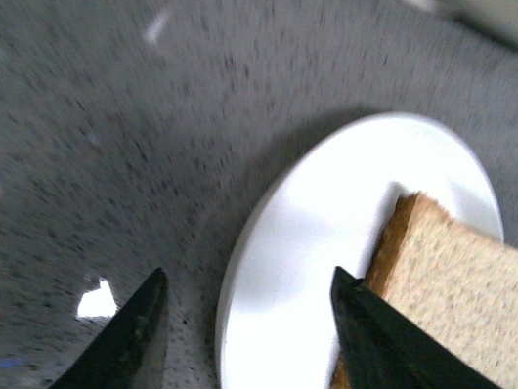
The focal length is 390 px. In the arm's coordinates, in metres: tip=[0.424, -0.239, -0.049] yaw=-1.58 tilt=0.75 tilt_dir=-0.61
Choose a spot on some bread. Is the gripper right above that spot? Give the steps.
Bread: pixel (448, 277)
Where the gripper would land: (173, 267)
Offset right in the image: about 0.129 m
Offset up in the image: about -0.005 m
Image right, in the arm's axes = (cos(yaw), sin(yaw)) = (cos(-1.58), sin(-1.58)) = (-0.009, -1.000)
Image up, in the arm's axes = (-sin(yaw), cos(yaw)) = (1.000, -0.009)
Move = offset right * image right + offset up * image up = 0.129 * (-0.009, -1.000) + (-0.005) * (1.000, -0.009) = (-0.006, -0.129) m
Target = tip + move = (0.424, -0.239) + (-0.006, -0.129) = (0.418, -0.368) m
Distance to move = sqrt((-0.006)^2 + (-0.129)^2) = 0.129 m
Lined up (within 0.02 m)? 0.129 >= 0.02, so no
